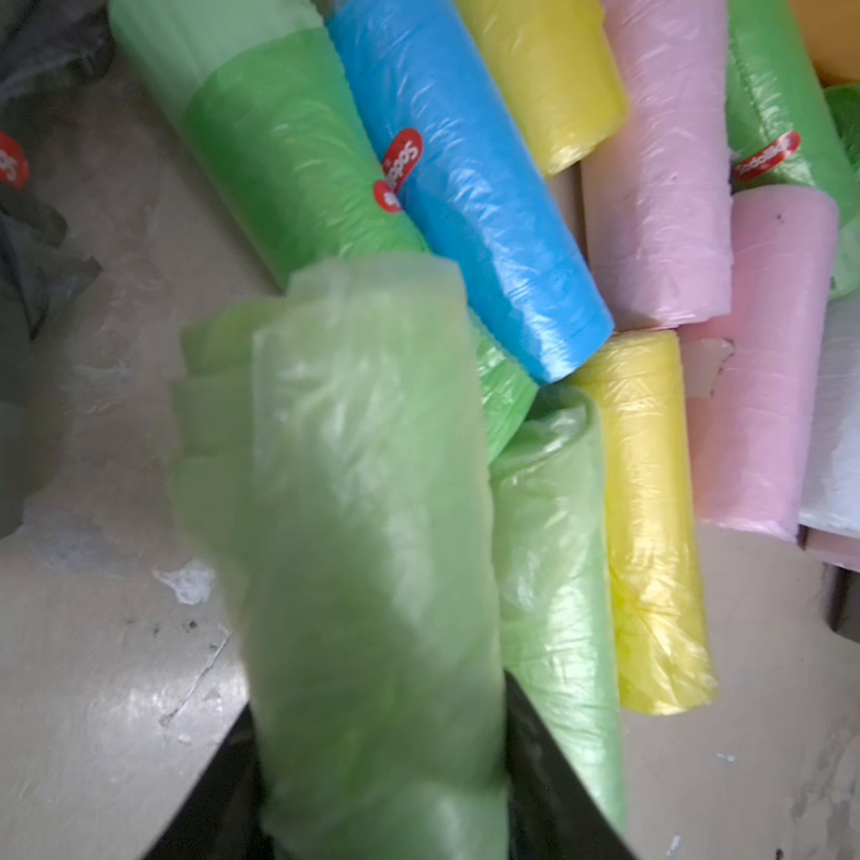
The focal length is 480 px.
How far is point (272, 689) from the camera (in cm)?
6.6
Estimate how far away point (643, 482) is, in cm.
16.8
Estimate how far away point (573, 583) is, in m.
0.14
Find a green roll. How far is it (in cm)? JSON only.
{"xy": [549, 467], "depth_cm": 14.1}
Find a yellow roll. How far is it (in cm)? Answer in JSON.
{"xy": [630, 378], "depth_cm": 16.6}
